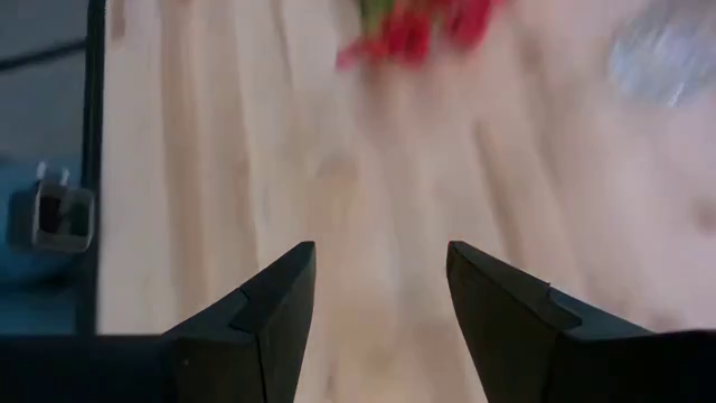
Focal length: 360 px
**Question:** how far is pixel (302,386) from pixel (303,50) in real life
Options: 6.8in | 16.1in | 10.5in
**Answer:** 10.5in

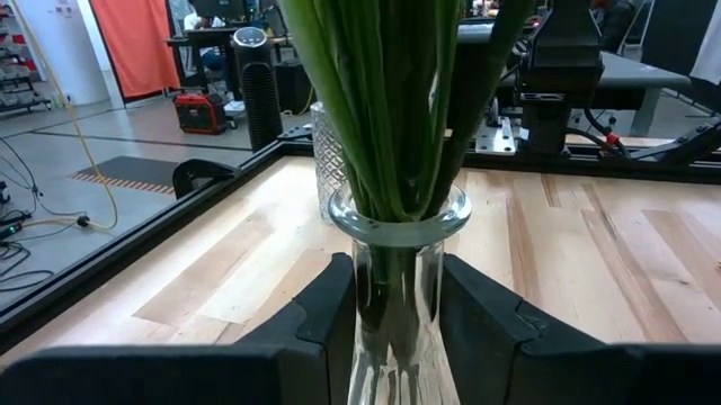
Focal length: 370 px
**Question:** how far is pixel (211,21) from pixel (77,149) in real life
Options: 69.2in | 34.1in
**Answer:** 69.2in

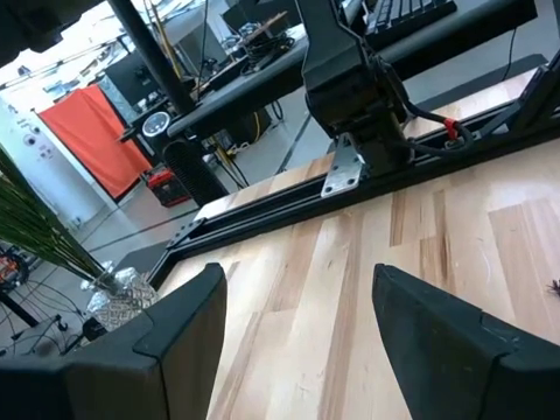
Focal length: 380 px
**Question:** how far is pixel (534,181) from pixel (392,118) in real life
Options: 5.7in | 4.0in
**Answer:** 5.7in

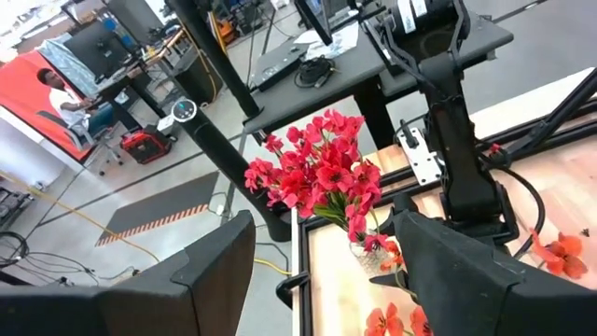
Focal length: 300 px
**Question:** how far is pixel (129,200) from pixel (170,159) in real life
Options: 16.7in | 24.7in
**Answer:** 24.7in

